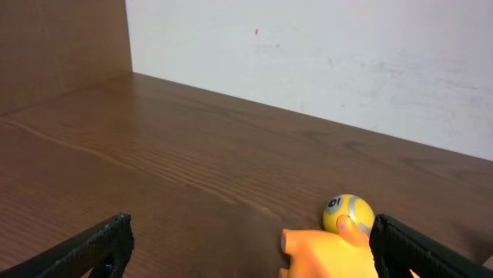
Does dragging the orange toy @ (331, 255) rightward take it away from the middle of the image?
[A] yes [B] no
A
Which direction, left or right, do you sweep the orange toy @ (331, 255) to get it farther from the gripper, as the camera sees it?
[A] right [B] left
A
